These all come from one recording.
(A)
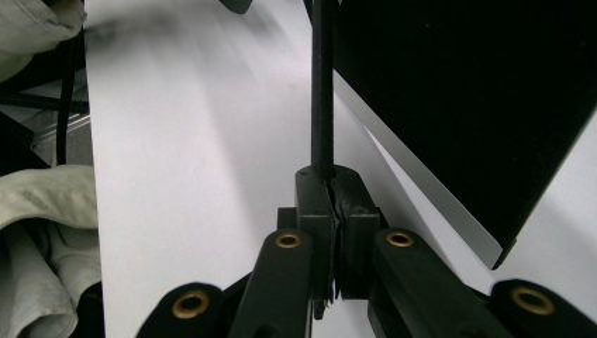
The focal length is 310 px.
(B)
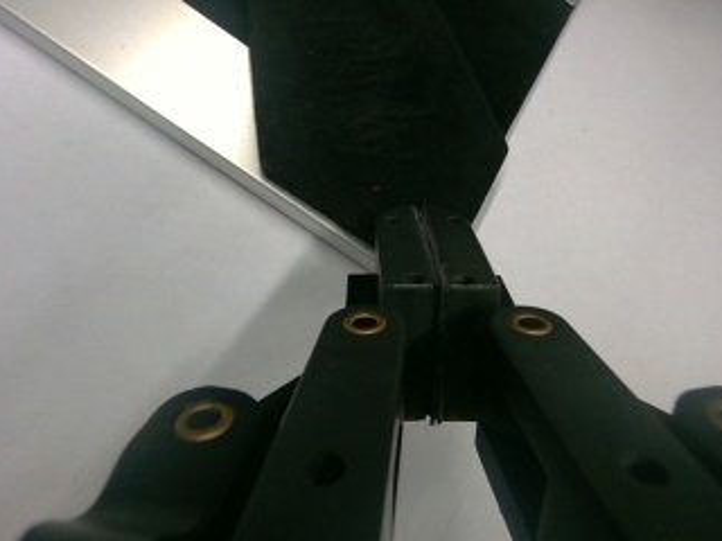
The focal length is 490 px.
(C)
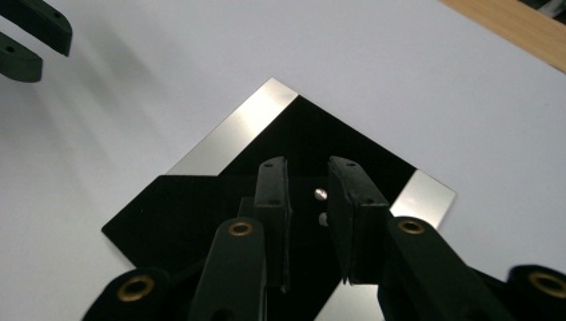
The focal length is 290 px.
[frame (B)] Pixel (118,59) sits 11.3 centimeters from the camera.
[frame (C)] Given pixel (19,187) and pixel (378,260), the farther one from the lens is pixel (19,187).
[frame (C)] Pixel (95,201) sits 18.9 centimeters from the camera.
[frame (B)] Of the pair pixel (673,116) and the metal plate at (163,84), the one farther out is pixel (673,116).
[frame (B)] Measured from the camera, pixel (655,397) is 12.5 centimeters away.
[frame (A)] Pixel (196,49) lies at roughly 27.7 centimeters from the camera.
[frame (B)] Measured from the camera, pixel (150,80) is 11.4 centimeters away.
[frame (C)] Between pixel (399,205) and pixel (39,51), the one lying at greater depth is pixel (39,51).
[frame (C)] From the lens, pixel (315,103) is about 22.4 centimeters away.
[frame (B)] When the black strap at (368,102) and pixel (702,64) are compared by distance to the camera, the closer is the black strap at (368,102).
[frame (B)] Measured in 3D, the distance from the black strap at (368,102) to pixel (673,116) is 12.9 centimeters.
